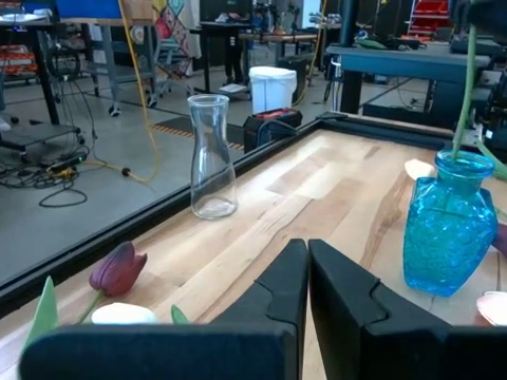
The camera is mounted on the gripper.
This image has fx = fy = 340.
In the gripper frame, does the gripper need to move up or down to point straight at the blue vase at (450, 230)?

down

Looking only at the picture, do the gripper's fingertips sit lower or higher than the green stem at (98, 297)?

higher

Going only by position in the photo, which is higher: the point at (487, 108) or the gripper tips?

the point at (487, 108)

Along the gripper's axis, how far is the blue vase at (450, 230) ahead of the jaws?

16.2 cm

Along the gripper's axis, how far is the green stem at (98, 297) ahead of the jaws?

15.2 cm

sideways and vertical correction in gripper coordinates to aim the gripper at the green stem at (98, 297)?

left 16.7 cm and down 13.3 cm

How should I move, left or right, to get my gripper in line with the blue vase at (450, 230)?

right

